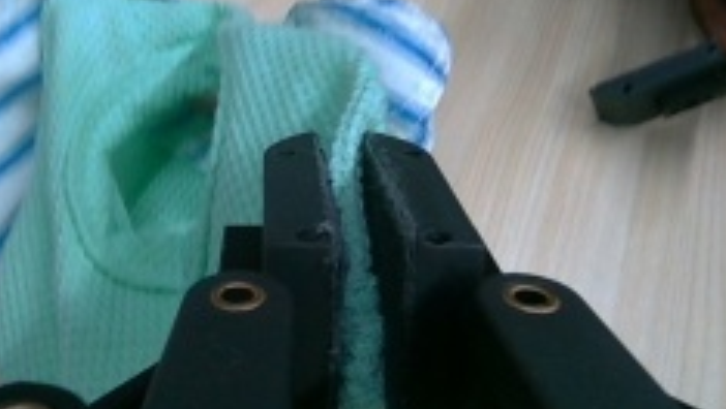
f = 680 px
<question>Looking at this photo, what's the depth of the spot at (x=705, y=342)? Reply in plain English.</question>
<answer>From where the picture was taken, the spot at (x=705, y=342) is about 219 mm away.</answer>
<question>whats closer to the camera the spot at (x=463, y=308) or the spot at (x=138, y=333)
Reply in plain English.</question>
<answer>Looking at the spot at (x=463, y=308) and the spot at (x=138, y=333), what sits nearer the lens is the spot at (x=463, y=308).</answer>
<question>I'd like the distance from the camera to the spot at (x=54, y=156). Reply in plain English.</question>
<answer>The photo places the spot at (x=54, y=156) at a depth of 154 mm.</answer>
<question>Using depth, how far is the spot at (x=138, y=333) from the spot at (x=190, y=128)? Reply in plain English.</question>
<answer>Going straight from the spot at (x=138, y=333) to the spot at (x=190, y=128) covers 65 mm.</answer>
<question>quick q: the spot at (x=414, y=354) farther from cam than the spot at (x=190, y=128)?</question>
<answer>no</answer>
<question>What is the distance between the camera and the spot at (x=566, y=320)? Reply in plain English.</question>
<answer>From the lens, the spot at (x=566, y=320) is about 72 mm away.</answer>
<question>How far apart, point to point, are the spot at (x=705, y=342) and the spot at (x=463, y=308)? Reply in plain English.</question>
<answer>The spot at (x=705, y=342) and the spot at (x=463, y=308) sit about 168 mm from each other.</answer>
